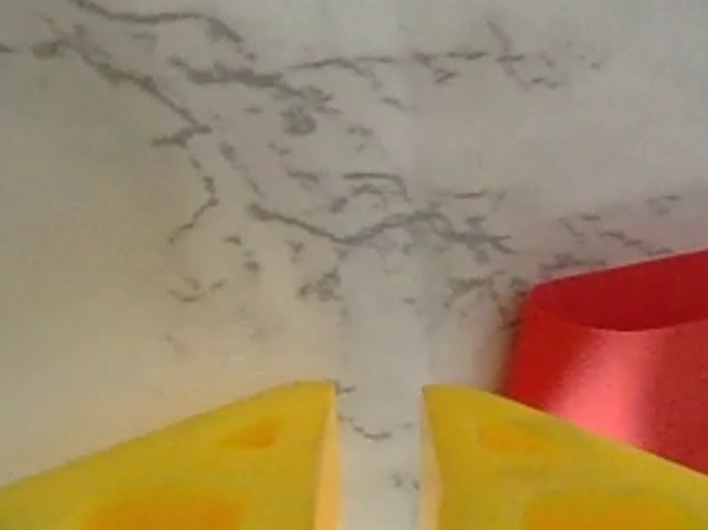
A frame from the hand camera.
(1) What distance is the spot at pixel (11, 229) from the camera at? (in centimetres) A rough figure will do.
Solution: Around 8 centimetres.
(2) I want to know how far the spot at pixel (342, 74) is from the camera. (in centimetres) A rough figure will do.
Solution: Somewhere near 9 centimetres.
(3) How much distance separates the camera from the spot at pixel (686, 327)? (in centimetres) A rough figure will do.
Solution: It's about 13 centimetres away.
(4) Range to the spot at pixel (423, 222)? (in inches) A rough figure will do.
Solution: Close to 4 inches.
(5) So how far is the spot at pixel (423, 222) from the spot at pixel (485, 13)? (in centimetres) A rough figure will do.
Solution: 2 centimetres
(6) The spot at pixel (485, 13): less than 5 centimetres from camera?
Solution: no
